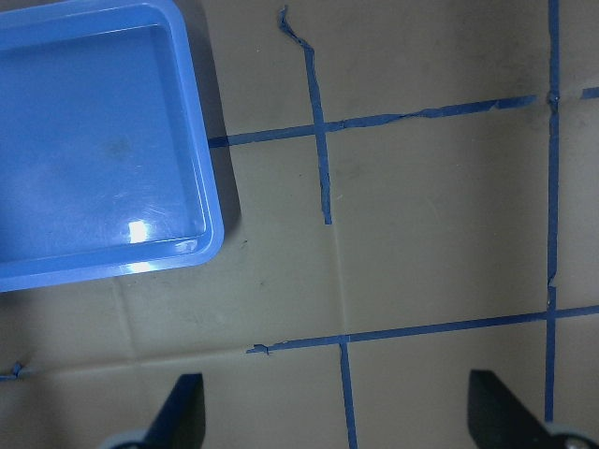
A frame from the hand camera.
Question: Can you tell how far the surface at (148,129) is from the camera in centimeters? Format: JSON
Answer: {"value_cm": 45.0}

Question: Depth reading at the surface at (462,279) in centimeters? Format: JSON
Answer: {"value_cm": 48.6}

Question: From where this photo was taken, how far away is the surface at (63,99) in centimeters? Format: JSON
Answer: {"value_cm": 44.3}

Question: Depth-wise, which is further back, the surface at (367,63) or the surface at (328,392)? Format: JSON
Answer: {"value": "surface at (328,392)"}

Question: camera to the surface at (281,351) distance pls
(in centimeters) Format: JSON
Answer: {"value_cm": 51.0}

Question: Camera-to-surface at (500,252) range in centimeters? Format: JSON
Answer: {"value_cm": 47.9}

